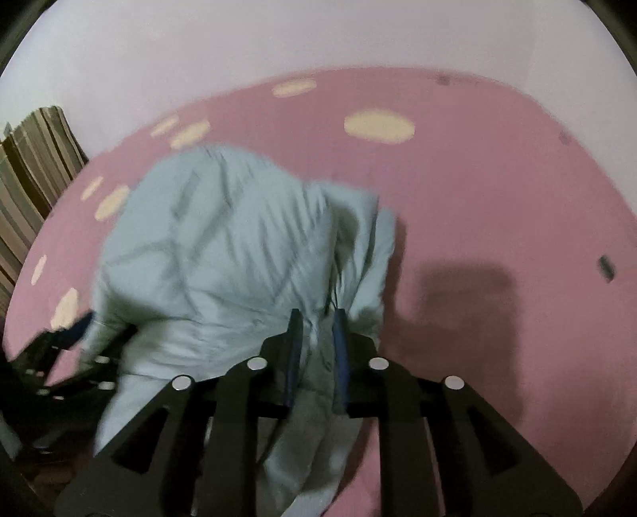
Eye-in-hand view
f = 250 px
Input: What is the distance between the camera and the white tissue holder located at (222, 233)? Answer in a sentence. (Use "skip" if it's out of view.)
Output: skip
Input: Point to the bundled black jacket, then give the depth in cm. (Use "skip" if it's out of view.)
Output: skip
Input: Tell me the distance from the camera to the spot at (237, 72). Answer in a sentence.
Output: Relative to the camera, the spot at (237, 72) sits at a depth of 52.4cm.
Input: At which pixel can you see the jacket, and how far away, in cm? (Use "skip" if it's out of view.)
Output: (219, 247), 14.3cm
Input: How far is the spot at (513, 257) from where the picture was taken? Answer in a sentence.
Output: From where the picture was taken, the spot at (513, 257) is about 19.1cm away.
